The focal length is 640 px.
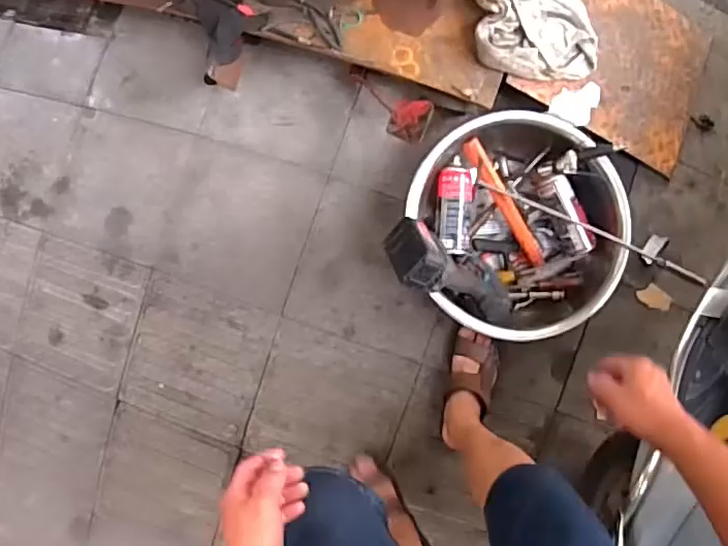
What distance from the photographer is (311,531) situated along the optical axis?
0.663m

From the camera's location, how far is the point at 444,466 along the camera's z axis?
124.6cm

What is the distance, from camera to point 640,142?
3.846 ft

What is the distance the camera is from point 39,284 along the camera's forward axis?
1274mm

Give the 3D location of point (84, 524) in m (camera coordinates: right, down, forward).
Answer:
(-0.641, 0.561, 1.267)

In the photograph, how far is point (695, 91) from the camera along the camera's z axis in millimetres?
1180

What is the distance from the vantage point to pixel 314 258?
1248mm

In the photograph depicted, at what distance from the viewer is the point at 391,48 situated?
3.659 feet

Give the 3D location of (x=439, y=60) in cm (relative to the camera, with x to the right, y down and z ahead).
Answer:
(13.5, -38.6, 110.3)

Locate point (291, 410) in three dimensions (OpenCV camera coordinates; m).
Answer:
(-0.147, 0.277, 1.259)

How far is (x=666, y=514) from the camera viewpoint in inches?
27.66

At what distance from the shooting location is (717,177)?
1195 mm
